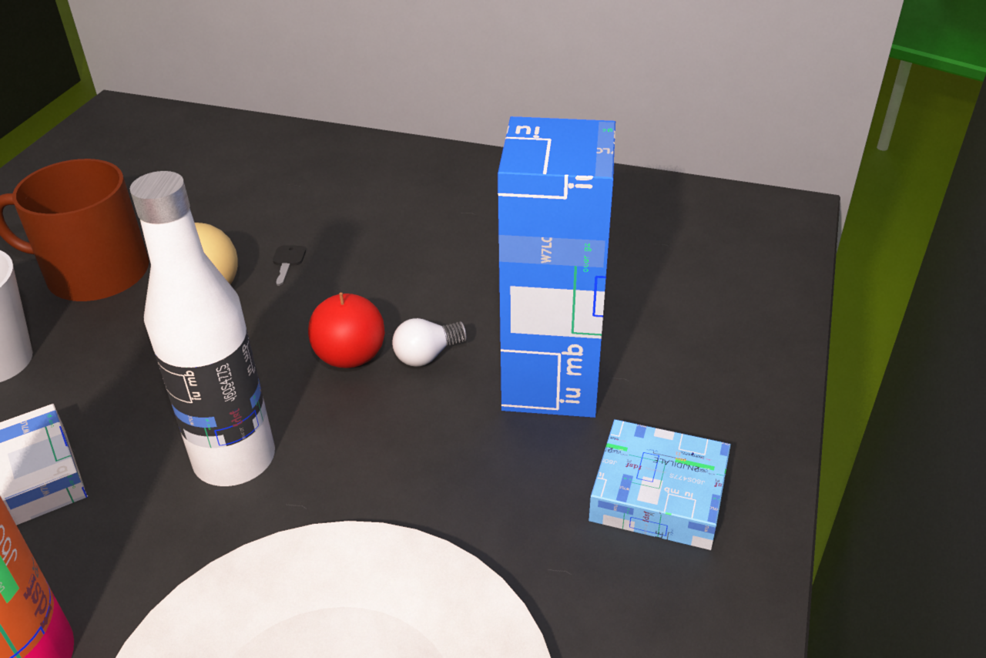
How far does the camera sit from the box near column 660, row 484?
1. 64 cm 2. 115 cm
1
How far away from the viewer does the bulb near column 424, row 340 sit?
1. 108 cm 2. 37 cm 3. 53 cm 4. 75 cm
4
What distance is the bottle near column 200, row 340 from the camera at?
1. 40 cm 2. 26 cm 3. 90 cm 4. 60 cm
4
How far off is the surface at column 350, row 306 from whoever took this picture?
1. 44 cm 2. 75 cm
2
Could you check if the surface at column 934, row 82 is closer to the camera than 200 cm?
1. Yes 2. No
2
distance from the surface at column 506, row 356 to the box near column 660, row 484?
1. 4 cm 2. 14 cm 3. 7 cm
2
